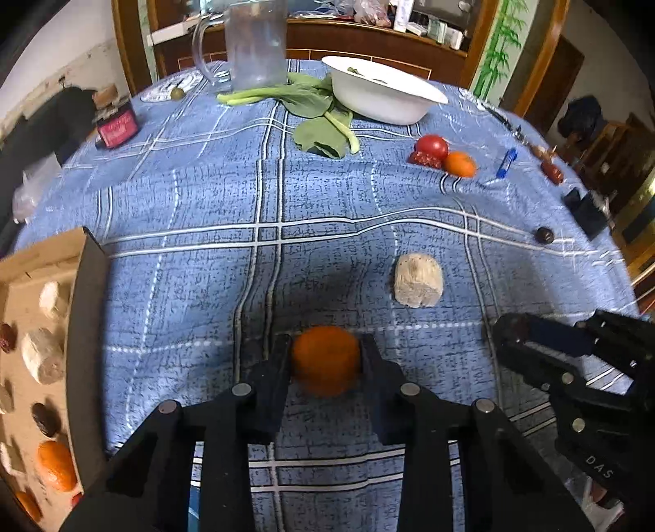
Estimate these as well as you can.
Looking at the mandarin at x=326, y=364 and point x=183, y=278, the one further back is point x=183, y=278.
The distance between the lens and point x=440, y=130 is 10.1 in.
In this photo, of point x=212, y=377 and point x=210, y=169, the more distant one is point x=210, y=169.
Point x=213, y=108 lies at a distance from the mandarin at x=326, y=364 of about 12.8 in.
